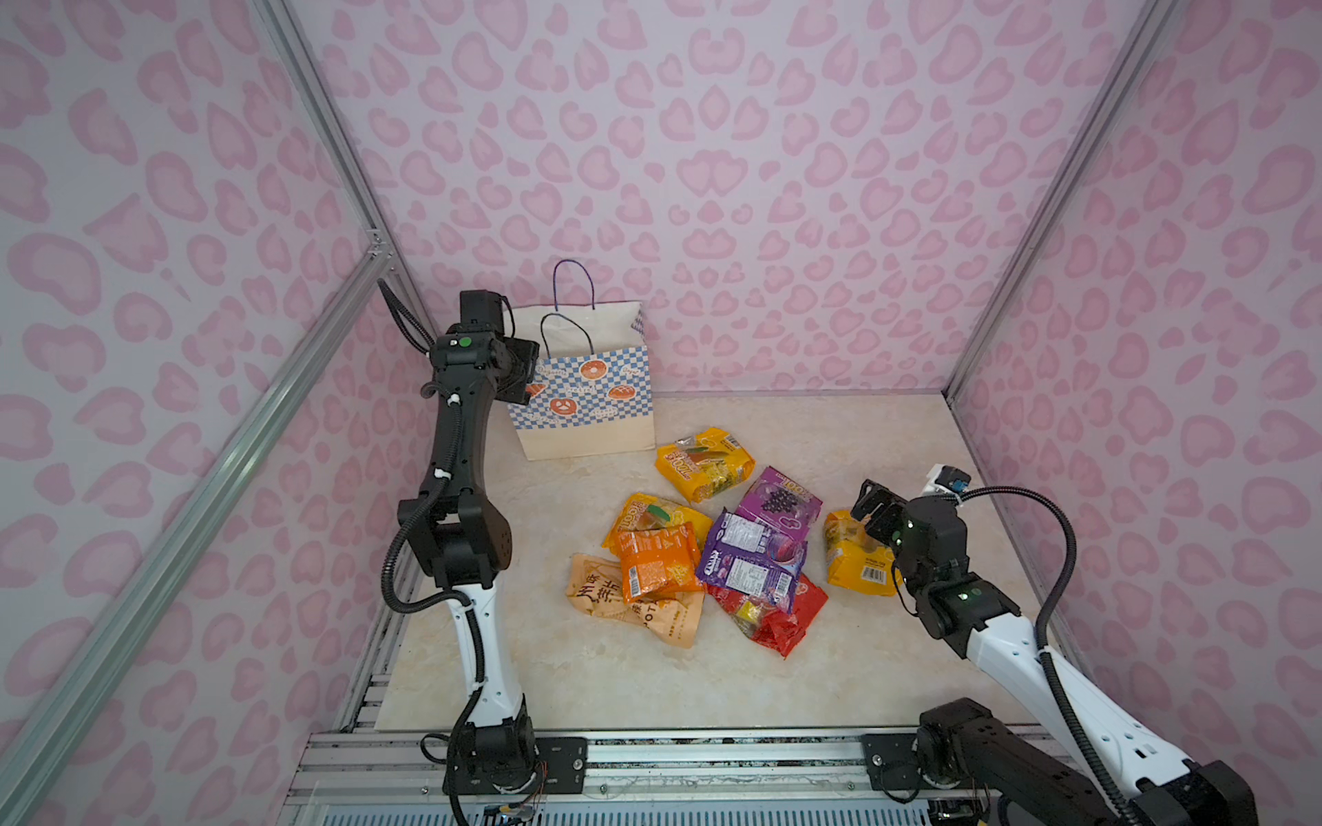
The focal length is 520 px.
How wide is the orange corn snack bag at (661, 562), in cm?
14.3
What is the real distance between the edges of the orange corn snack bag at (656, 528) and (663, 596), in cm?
11.5
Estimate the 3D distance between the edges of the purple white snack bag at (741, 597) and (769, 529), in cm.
12.9
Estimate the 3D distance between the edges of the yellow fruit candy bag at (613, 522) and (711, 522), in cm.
18.3
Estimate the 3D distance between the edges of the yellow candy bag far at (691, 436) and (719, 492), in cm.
14.3
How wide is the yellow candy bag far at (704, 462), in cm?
17.0
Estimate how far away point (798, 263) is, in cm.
101.2
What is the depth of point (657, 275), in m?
1.028
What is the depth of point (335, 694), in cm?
83.0
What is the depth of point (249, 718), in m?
0.669
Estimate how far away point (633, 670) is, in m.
0.838
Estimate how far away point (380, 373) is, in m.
0.970
